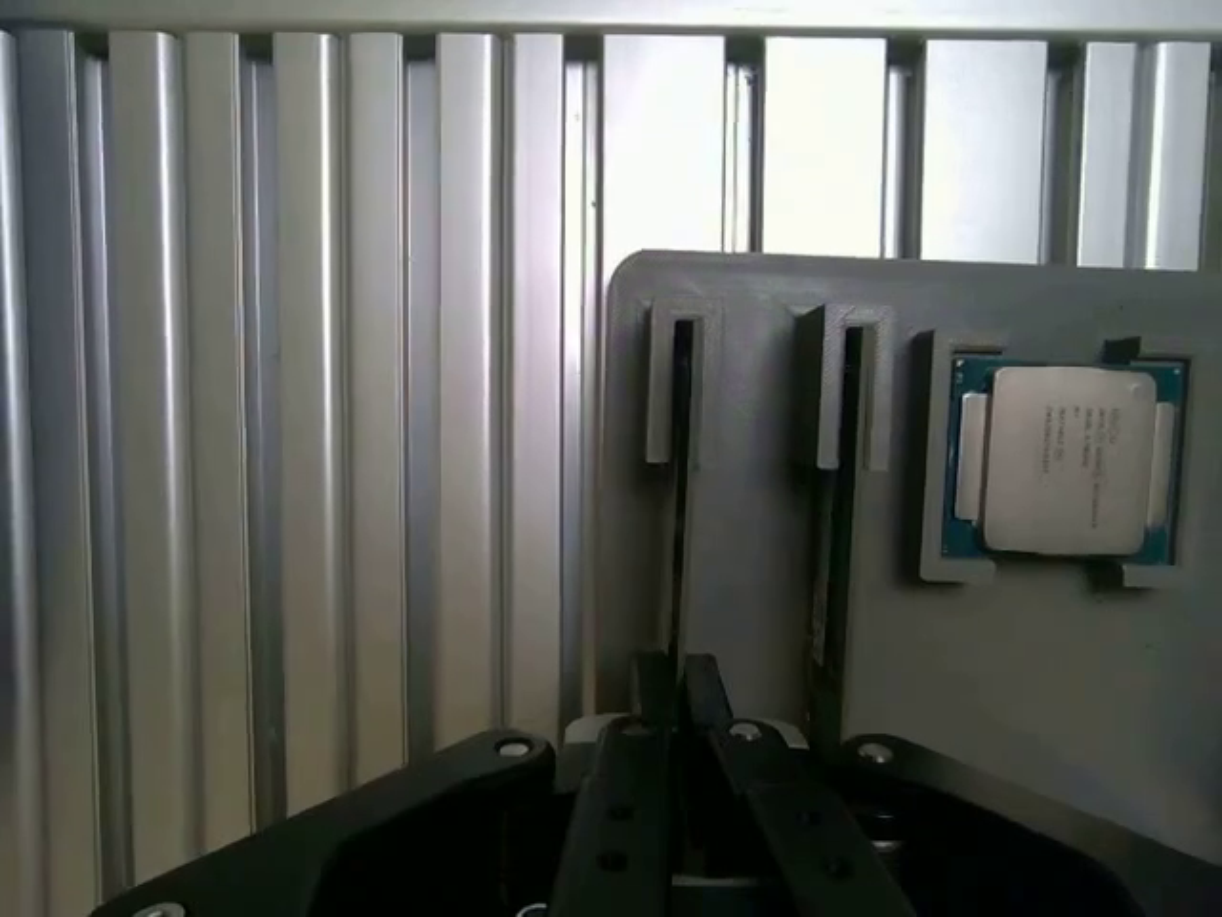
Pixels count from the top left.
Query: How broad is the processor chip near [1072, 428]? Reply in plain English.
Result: The processor chip near [1072, 428]: about 3.7 centimeters.
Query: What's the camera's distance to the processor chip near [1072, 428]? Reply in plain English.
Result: About 16.5 centimeters.
